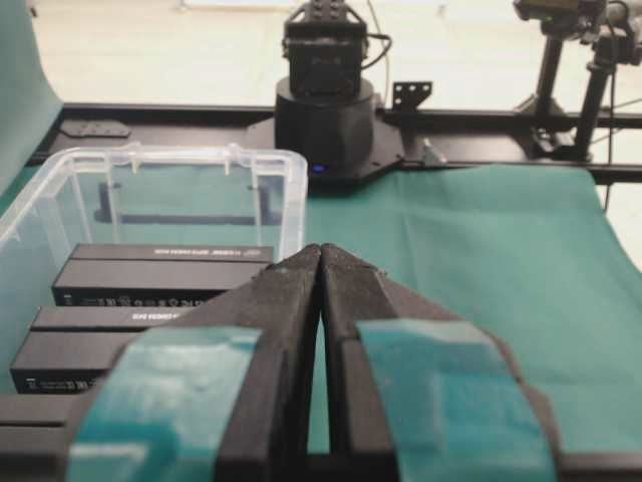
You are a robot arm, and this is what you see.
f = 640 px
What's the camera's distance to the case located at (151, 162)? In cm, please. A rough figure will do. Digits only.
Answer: 49
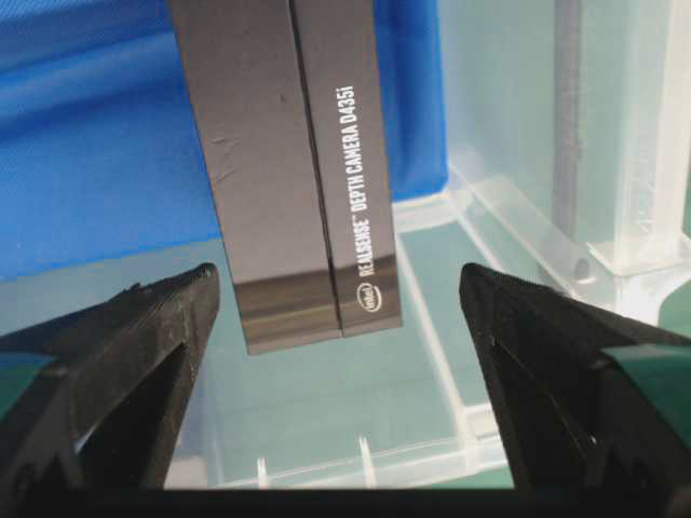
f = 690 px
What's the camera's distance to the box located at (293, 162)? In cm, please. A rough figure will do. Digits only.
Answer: 20
